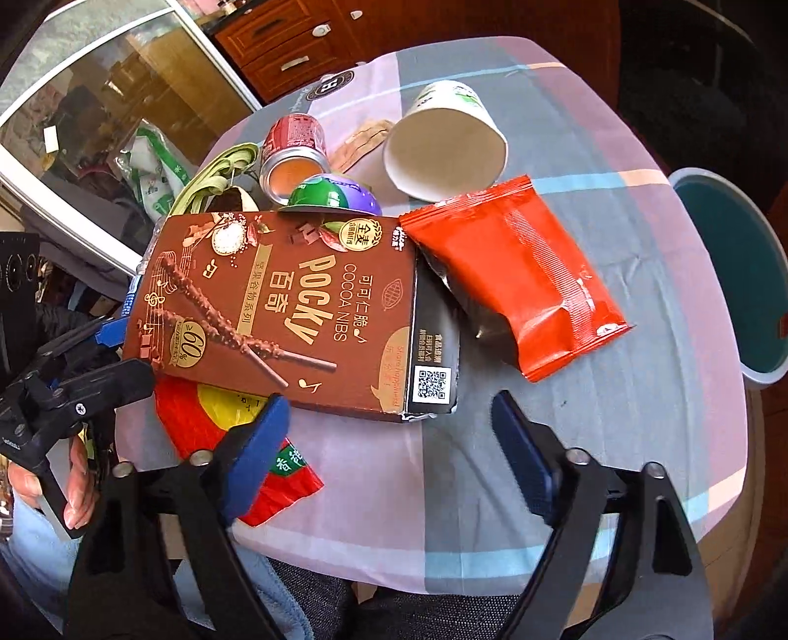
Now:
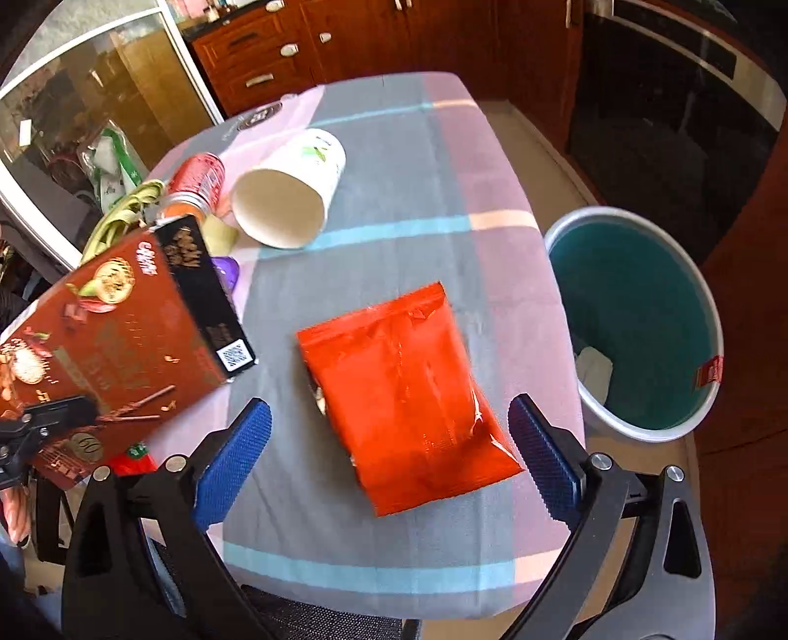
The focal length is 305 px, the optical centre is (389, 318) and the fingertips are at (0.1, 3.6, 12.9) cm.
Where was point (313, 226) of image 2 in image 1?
[483, 175]
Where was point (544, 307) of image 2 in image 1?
[701, 257]
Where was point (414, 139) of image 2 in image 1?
[526, 98]
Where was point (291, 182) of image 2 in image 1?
[468, 124]
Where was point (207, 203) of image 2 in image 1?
[324, 159]
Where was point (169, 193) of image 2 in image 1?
[273, 152]
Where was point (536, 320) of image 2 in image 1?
[698, 269]
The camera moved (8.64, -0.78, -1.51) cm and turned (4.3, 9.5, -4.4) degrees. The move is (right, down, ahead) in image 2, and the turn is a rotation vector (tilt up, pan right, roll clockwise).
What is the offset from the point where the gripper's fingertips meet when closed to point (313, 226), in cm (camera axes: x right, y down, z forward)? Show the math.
Match in image 1: (483, 175)
Lens distortion: too large to triangulate
Estimated depth: about 19.3 cm
Right of the camera: about -5.1 cm
Down from the camera: about -6.1 cm
From the fingertips = (right, down, depth) - fingertips = (-5.1, -6.1, 19.3) - (0.1, 3.6, 12.9) = (-5.2, -9.7, 6.4) cm
Would the fingertips close on that exact spot? no
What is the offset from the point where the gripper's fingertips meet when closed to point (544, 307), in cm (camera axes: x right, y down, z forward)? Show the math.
Match in image 1: (701, 257)
Lens distortion: too large to triangulate
Estimated depth: about 15.8 cm
Right of the camera: about 8.8 cm
Down from the camera: about -0.6 cm
From the fingertips = (right, down, depth) - fingertips = (8.8, -0.6, 15.8) - (0.1, 3.6, 12.9) = (8.7, -4.2, 2.9) cm
Would the fingertips close on that exact spot? no
